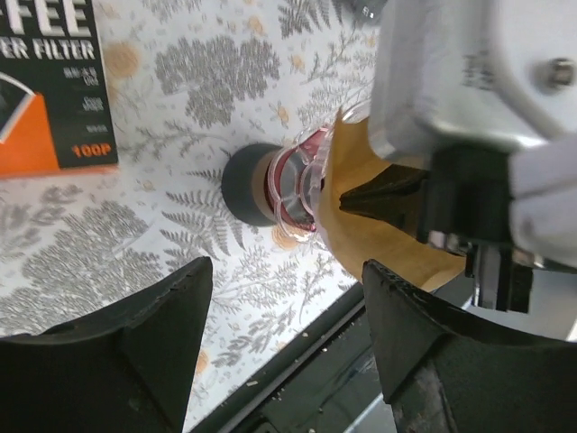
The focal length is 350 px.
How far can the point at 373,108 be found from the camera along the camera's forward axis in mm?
82

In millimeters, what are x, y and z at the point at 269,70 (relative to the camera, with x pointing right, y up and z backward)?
(-23, 162, -382)

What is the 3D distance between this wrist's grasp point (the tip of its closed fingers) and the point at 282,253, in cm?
26.1

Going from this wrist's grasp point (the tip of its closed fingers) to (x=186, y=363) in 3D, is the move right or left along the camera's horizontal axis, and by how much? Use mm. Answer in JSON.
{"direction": "left", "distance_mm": 31}

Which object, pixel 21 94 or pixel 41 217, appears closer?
pixel 21 94

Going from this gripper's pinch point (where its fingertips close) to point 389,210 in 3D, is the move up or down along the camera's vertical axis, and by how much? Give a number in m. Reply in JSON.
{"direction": "up", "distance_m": 0.024}

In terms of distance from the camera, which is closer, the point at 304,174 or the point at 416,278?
the point at 416,278

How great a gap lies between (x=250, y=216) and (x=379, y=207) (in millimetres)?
192

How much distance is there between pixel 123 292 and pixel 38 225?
0.10m

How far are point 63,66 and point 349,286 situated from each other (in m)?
0.37

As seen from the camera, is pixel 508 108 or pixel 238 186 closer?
pixel 508 108

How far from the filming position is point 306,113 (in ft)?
1.33

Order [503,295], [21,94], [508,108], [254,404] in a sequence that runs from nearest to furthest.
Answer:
[508,108] < [503,295] < [21,94] < [254,404]

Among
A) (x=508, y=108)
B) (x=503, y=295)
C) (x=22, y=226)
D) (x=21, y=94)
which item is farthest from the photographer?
(x=22, y=226)

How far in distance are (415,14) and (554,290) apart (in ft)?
2.54

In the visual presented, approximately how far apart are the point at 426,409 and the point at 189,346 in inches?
2.91

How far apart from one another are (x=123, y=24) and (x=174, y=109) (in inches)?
3.32

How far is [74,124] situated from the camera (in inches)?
10.11

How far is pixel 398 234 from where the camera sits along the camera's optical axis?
212 mm

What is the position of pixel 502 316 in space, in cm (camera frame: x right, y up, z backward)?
(36.4, -16.5, -59.6)

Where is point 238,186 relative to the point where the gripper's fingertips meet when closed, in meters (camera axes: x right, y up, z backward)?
(-0.047, 0.051, -0.187)

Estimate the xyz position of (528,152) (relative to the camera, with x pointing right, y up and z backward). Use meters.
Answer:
(0.035, 0.010, -0.051)

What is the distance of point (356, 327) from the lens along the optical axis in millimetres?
466

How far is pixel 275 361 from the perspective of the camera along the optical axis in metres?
0.42

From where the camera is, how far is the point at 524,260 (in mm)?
107

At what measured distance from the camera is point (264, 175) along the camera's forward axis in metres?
0.28

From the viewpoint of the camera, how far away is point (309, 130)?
0.41 m
